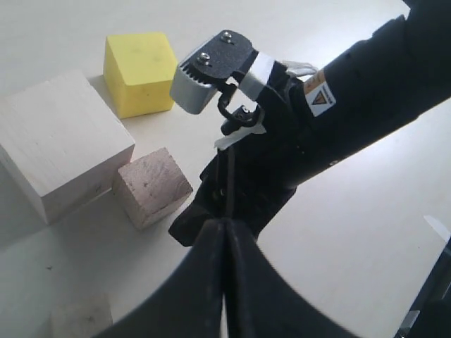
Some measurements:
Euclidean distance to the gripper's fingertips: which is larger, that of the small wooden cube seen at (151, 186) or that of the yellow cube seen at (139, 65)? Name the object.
The yellow cube
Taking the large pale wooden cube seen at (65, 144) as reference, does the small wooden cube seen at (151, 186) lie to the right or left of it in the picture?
Right
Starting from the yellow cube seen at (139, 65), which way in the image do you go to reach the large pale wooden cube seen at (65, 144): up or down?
Down
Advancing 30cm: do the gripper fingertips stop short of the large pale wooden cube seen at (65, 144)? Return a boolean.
False
